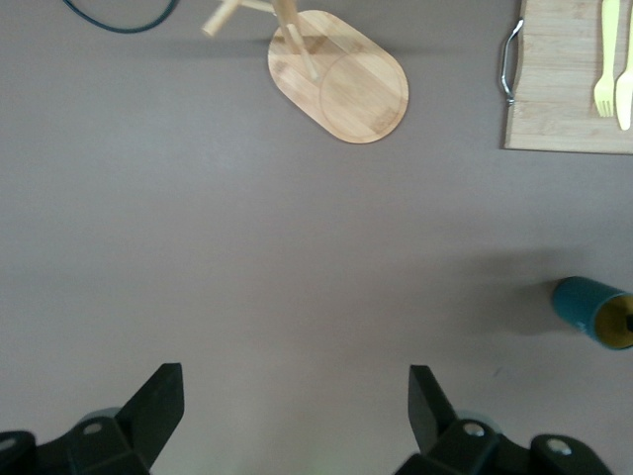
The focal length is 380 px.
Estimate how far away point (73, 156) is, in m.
0.591
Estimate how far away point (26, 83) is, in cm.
57.5
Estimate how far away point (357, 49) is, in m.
0.548
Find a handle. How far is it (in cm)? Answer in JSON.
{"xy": [519, 24], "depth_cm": 53.4}
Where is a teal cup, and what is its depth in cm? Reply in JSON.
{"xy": [596, 307], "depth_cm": 51.6}
